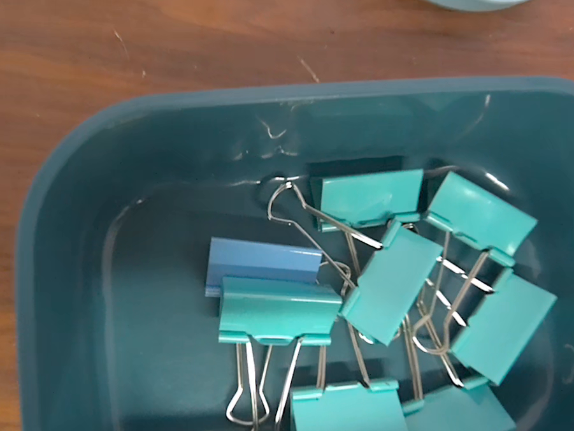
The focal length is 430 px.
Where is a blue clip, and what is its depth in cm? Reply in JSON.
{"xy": [236, 257], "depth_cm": 19.4}
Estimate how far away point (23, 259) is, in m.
0.133
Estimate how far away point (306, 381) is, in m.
0.204
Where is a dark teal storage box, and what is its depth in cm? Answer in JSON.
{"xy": [150, 180], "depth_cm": 19.8}
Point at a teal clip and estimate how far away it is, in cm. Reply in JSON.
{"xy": [469, 212], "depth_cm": 21.4}
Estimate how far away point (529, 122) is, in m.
0.198
